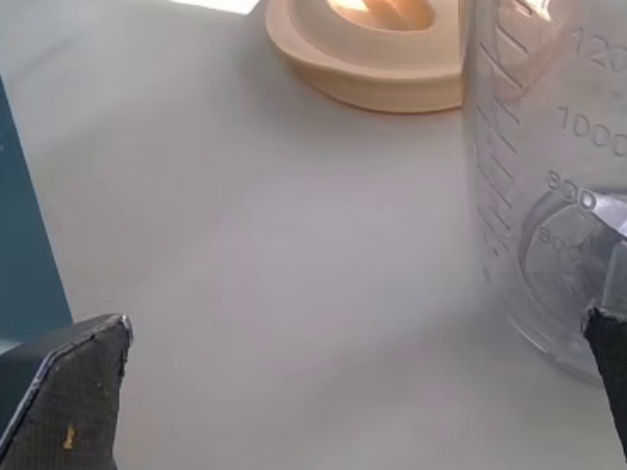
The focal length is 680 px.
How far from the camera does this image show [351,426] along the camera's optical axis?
20.8 cm

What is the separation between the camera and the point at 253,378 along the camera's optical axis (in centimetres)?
22.3

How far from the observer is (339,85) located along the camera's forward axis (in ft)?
0.991

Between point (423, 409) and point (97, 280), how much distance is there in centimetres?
13.5

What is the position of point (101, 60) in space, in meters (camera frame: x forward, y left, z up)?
(0.353, 0.110, 0.090)

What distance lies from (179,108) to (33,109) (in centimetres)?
7.9

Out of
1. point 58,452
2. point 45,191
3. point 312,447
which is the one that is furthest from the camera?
point 45,191

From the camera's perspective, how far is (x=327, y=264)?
250mm

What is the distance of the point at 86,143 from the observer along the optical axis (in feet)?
1.025

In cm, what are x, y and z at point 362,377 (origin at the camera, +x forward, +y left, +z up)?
(21.8, -1.6, -4.7)

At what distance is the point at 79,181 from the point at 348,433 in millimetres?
170

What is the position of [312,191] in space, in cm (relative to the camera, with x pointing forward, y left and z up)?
(27.4, 0.0, 1.7)

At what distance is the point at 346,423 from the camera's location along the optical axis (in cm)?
20.9

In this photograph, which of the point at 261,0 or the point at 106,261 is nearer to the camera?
the point at 106,261

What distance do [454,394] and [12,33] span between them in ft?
1.051

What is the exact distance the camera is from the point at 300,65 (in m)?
0.303

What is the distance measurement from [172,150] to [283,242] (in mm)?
77

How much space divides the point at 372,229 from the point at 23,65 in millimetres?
224

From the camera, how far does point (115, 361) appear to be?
9.5cm

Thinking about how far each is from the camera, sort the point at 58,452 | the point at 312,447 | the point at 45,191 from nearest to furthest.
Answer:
the point at 58,452, the point at 312,447, the point at 45,191

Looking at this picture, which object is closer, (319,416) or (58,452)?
(58,452)

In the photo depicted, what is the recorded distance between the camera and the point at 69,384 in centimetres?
7.6
